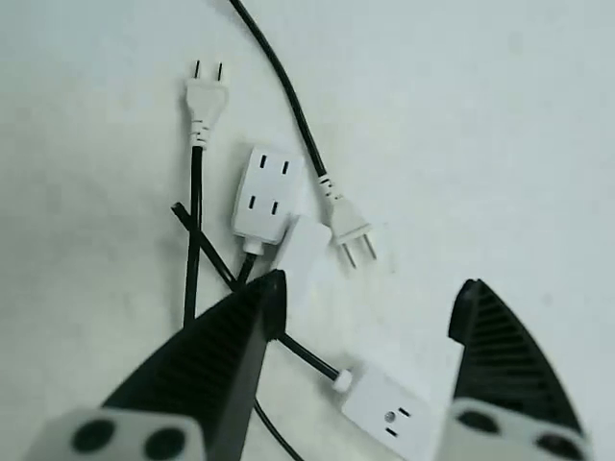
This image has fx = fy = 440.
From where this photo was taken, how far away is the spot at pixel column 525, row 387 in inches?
3 inches
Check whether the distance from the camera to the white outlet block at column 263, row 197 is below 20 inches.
yes
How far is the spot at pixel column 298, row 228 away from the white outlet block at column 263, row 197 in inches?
1 inch
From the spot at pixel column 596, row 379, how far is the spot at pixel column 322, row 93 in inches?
9 inches
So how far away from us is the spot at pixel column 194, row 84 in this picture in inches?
10 inches
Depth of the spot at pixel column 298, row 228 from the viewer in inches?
9 inches
